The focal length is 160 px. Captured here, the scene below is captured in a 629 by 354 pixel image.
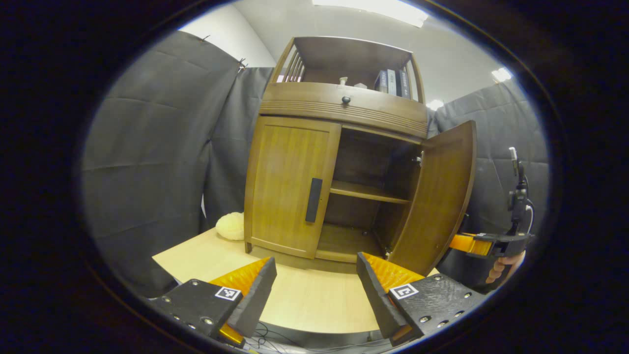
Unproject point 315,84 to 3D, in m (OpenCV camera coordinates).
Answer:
(0.001, -0.365, 0.447)

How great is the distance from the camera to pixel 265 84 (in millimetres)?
1020

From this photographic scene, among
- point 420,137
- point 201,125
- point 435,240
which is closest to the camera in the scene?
point 435,240

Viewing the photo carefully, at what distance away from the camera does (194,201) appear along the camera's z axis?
33.25 inches

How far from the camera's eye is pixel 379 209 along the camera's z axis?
2.635ft

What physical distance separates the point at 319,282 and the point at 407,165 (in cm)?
62.6

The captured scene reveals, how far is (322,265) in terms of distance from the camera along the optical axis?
0.603m

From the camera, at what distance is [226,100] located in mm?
974

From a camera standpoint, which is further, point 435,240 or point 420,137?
point 420,137

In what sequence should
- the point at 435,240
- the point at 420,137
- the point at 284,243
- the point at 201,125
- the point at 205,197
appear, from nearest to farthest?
the point at 435,240 → the point at 420,137 → the point at 284,243 → the point at 201,125 → the point at 205,197

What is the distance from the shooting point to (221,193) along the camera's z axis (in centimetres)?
103.7

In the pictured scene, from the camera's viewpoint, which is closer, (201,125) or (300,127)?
(300,127)

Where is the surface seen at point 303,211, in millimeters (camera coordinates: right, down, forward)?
(-38, 121, 507)

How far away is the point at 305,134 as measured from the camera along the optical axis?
0.471 m

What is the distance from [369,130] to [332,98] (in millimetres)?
170

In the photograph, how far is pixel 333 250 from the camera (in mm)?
595

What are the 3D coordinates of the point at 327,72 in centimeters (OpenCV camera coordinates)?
(7.6, -73.0, 73.4)

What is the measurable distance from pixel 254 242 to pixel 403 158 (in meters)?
0.728

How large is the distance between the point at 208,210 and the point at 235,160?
518mm

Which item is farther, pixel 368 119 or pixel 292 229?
pixel 292 229

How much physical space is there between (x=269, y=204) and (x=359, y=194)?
0.308 meters

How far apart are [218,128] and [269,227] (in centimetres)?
96.8

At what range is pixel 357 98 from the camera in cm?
43.6
